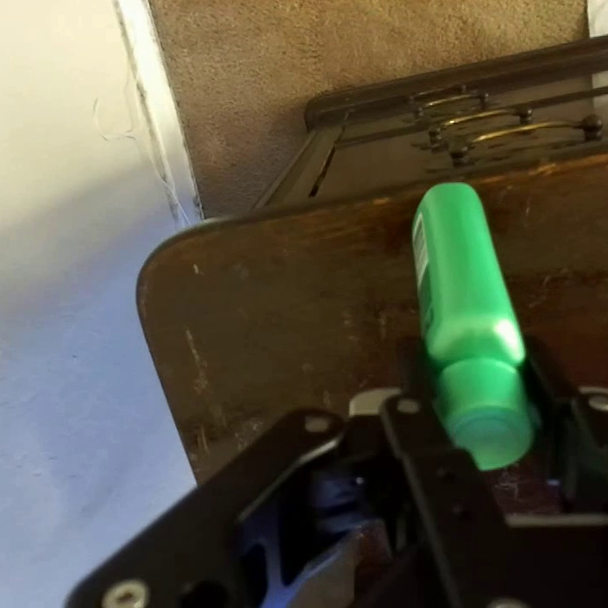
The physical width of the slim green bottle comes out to 24 millimetres.
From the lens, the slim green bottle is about 172 millimetres away.
